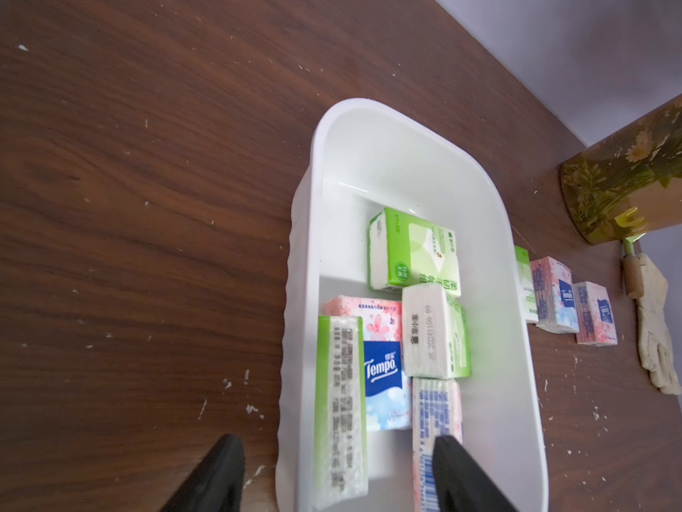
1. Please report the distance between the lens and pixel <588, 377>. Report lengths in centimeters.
Approx. 35.2 centimeters.
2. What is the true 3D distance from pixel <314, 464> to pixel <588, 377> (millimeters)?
Approx. 411 millimeters.
